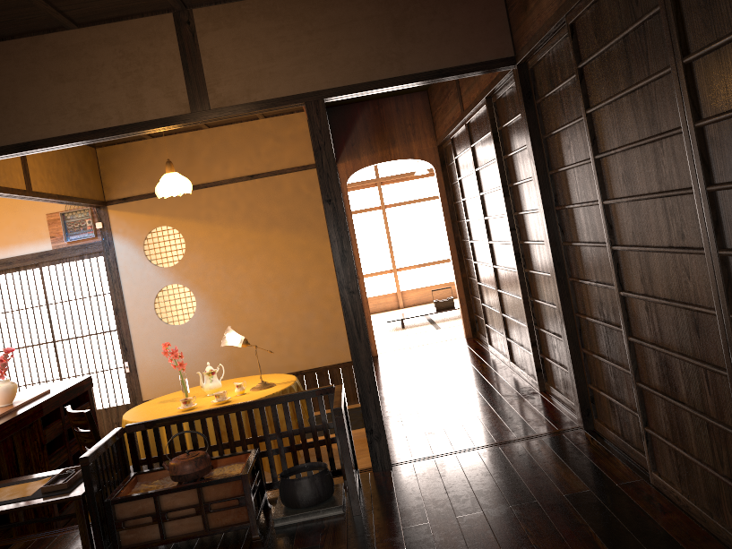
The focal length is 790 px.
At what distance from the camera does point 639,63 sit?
8.69ft

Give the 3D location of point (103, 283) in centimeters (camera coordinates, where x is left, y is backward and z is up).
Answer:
(358, -1095, -12)

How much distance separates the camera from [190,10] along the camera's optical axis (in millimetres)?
4153

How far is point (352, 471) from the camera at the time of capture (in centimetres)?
368

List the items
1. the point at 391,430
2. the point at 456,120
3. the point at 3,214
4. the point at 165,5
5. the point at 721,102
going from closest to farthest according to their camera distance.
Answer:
1. the point at 721,102
2. the point at 165,5
3. the point at 391,430
4. the point at 456,120
5. the point at 3,214

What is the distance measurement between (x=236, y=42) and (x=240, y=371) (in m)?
4.59

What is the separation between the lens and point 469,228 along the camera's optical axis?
23.5 feet

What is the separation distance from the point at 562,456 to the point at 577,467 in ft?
0.64

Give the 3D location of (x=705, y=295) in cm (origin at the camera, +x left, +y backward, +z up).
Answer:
(-108, -251, -7)

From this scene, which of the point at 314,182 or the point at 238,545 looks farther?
the point at 314,182

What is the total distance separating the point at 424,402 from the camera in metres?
5.68

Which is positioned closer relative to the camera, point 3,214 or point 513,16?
point 513,16

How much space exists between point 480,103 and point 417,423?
2203 millimetres

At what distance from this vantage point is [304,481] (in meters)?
3.78

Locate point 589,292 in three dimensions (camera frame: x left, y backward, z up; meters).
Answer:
(-1.11, -3.93, -0.09)

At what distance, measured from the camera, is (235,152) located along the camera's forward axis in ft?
26.4

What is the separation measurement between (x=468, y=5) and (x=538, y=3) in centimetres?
67

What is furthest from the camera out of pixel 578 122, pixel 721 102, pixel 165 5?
pixel 165 5

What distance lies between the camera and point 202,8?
13.6 feet

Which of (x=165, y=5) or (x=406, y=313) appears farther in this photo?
(x=406, y=313)

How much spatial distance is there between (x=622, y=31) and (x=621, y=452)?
208 centimetres

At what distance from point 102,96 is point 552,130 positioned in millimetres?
2358

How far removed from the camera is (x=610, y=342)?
3.76 metres
